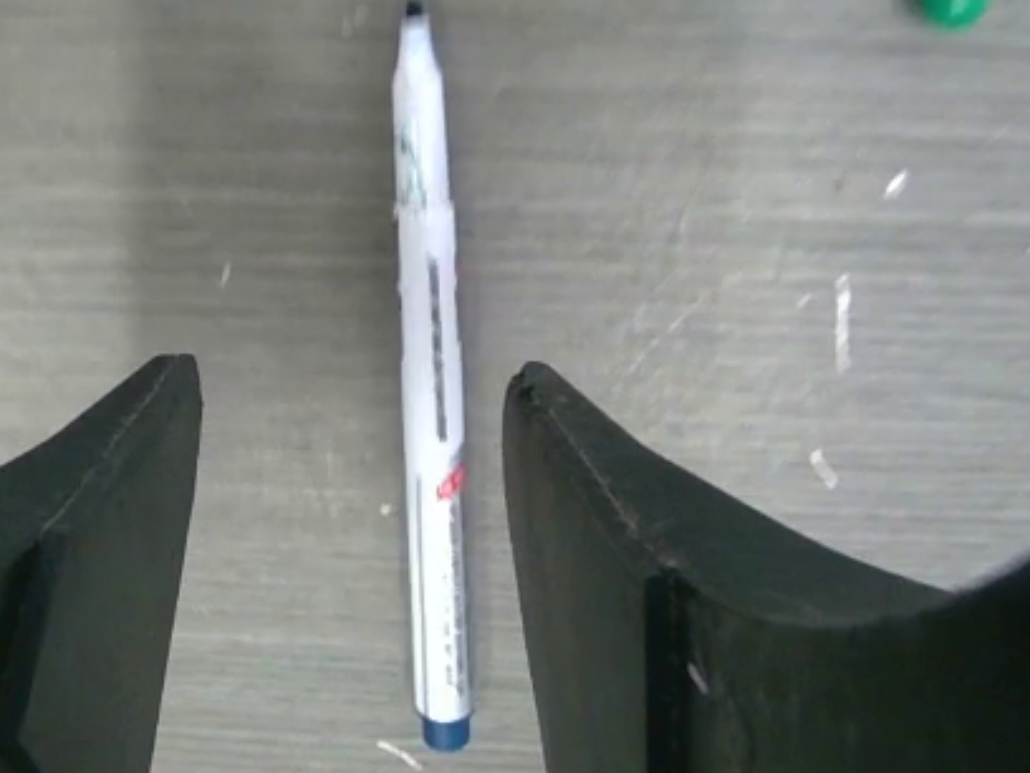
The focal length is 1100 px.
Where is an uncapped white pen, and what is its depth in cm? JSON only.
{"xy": [435, 395], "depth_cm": 18.6}
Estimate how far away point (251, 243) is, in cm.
18.6
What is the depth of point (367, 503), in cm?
19.6
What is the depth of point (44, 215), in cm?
18.6
